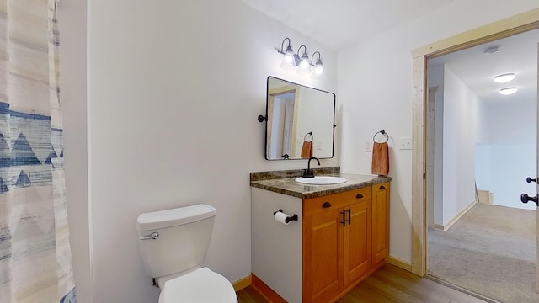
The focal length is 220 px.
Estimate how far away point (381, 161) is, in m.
2.256
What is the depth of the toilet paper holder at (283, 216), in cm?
143.9
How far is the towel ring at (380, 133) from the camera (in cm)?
228.5
